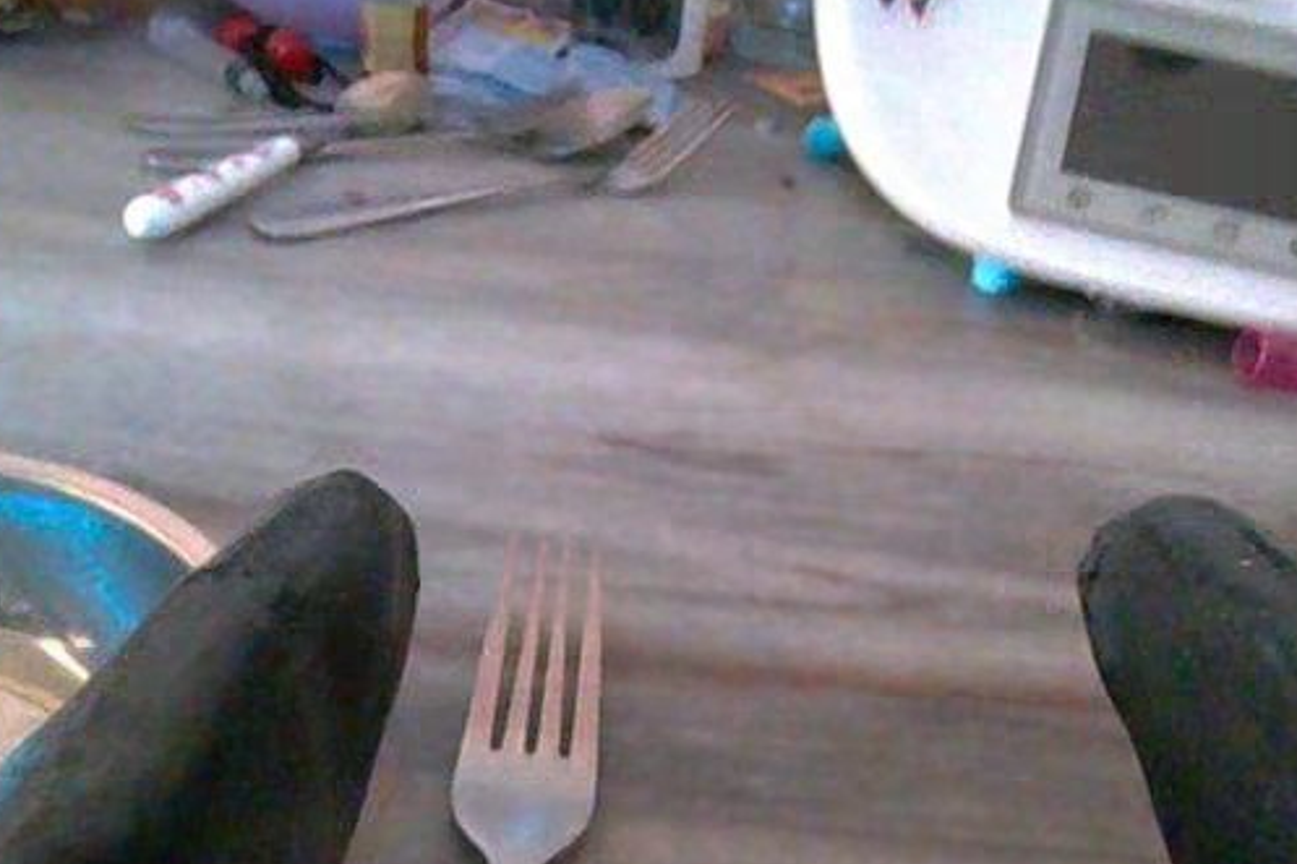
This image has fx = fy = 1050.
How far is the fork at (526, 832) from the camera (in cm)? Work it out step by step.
Actual size ≈ 1.9 cm
Endpoints: (454, 817), (574, 843)
Size in the image = √((574 − 454)² + (843 − 817)²) = 123 px
Distance = focal length × actual size / size in the image = 1050 × 1.9 / 123 = 16.2 cm
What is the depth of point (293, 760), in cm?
7.2
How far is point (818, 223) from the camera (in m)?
0.395
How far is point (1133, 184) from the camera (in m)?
0.339
